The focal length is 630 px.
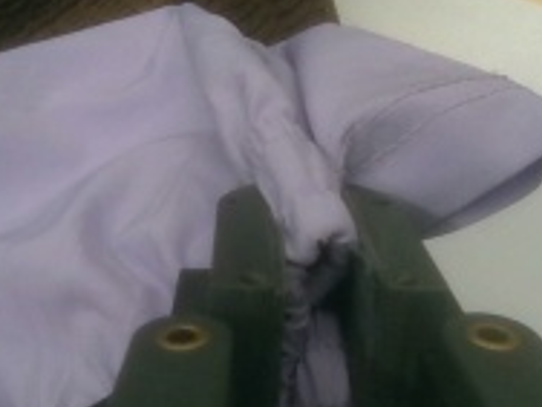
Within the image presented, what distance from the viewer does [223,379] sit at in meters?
0.062

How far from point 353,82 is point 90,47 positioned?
0.314ft

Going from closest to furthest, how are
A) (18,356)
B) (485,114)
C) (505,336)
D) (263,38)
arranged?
(505,336) < (485,114) < (18,356) < (263,38)

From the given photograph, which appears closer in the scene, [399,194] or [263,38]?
[399,194]

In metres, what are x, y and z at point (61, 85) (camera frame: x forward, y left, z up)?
(0.185, 0.063, 0.035)

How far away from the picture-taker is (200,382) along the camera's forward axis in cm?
6.2

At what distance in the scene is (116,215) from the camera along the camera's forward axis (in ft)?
0.478

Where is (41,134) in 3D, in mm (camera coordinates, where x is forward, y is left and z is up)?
(175, 65, 20)

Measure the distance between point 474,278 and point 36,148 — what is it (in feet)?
0.686

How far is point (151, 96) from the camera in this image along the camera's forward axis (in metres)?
0.170

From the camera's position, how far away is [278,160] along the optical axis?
10.5cm

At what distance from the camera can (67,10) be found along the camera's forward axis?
1.724 ft

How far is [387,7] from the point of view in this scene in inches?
16.42

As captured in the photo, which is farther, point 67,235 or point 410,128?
point 67,235

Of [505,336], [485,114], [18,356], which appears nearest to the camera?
[505,336]

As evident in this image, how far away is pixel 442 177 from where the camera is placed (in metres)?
0.112

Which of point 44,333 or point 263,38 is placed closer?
point 44,333

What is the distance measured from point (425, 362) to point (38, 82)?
155 millimetres

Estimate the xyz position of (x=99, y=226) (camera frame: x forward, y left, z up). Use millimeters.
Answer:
(144, 40, -5)

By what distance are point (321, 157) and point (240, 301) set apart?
4.0 cm

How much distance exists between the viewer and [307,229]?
0.088m

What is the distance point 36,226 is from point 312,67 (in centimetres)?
7.8

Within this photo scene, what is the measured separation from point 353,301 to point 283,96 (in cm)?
6.0
